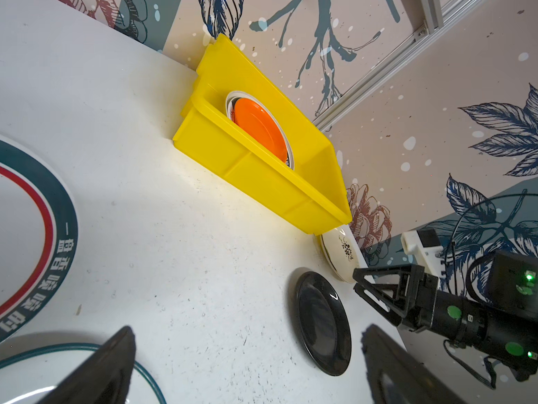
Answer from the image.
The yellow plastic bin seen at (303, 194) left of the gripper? no
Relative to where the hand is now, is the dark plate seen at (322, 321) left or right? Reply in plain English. With the gripper as reference, the dark plate seen at (322, 321) sits to the right.
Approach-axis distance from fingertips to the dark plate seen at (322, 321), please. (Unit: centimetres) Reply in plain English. Moving straight along its axis, the tool tip reaches the level of the dark plate seen at (322, 321) after 21.9 cm.
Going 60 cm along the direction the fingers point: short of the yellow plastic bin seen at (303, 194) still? no
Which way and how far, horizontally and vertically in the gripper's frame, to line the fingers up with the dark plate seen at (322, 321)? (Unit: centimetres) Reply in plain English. In the gripper frame, pointing the fingers straight at the dark plate seen at (322, 321) calls for a shift of 13.5 cm to the right and 27.2 cm down.
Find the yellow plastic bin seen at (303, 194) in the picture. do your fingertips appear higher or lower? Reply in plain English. In the picture, the fingertips appear lower than the yellow plastic bin seen at (303, 194).
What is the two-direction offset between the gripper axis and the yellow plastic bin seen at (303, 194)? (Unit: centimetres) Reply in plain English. The alignment correction needed for the yellow plastic bin seen at (303, 194) in the gripper's own frame is 10.3 cm to the right and 8.5 cm down.
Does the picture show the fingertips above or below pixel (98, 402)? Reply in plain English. The fingertips appear above pixel (98, 402) in the picture.
